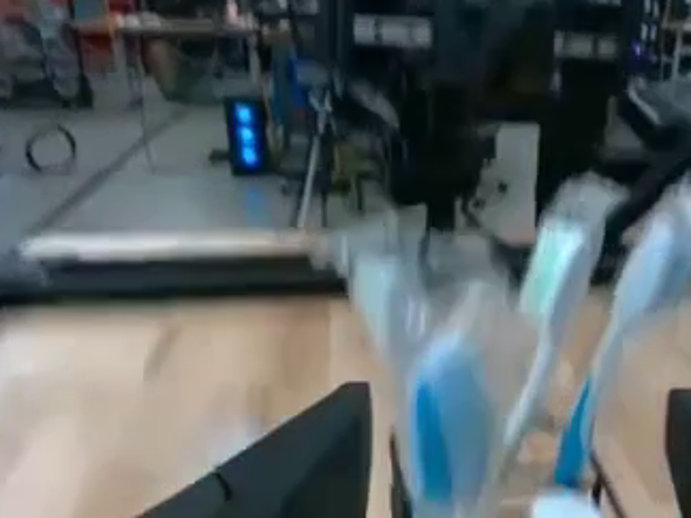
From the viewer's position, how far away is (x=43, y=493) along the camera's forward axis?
1.379ft

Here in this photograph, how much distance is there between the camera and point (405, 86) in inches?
18.46

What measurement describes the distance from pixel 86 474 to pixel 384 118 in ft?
0.946

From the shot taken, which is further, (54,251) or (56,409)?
(54,251)

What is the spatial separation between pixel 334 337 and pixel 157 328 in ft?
0.497

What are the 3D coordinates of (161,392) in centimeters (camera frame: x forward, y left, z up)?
(51.0, 12.7, -9.5)

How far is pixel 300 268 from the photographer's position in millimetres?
658

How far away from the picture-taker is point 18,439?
472 mm

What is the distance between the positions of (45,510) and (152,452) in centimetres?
6.5

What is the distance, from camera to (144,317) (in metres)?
0.632

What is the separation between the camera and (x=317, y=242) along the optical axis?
70.2 centimetres

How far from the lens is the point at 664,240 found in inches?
7.35

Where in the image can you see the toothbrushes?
(623, 309)

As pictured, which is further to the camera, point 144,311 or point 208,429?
point 144,311

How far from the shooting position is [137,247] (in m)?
0.713

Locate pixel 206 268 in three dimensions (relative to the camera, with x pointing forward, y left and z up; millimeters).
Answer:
(669, 125, -10)

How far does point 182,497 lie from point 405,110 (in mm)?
420
